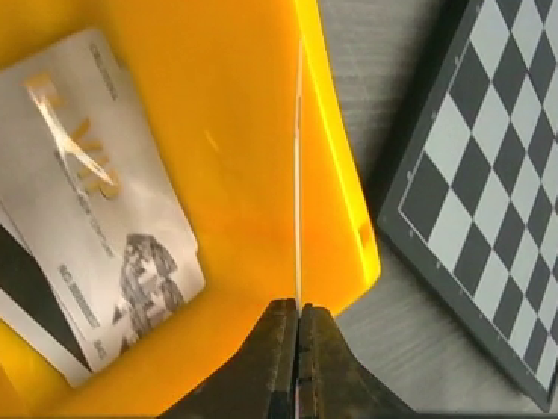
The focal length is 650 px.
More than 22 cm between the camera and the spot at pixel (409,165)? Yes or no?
yes

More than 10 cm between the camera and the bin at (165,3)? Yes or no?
yes

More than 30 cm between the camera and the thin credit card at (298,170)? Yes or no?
no

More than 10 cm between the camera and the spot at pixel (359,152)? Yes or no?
yes

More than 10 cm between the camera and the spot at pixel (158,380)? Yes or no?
yes

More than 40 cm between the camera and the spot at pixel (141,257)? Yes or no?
no

